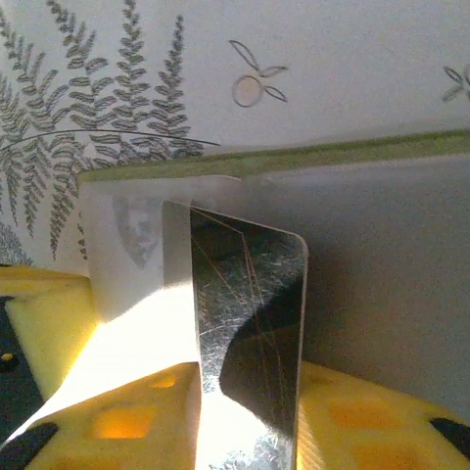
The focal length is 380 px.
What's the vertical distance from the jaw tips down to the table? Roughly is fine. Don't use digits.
Two centimetres

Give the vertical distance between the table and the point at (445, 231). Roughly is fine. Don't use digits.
Zero centimetres

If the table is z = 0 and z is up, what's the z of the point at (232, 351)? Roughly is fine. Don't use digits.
Two centimetres

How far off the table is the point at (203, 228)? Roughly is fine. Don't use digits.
Two centimetres

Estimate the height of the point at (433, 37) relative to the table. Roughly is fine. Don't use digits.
Zero centimetres

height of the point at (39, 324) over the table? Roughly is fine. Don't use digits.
Three centimetres

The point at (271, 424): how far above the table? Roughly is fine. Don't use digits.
Two centimetres

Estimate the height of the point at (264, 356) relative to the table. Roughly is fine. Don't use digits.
Two centimetres

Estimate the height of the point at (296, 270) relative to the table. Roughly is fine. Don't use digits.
Two centimetres

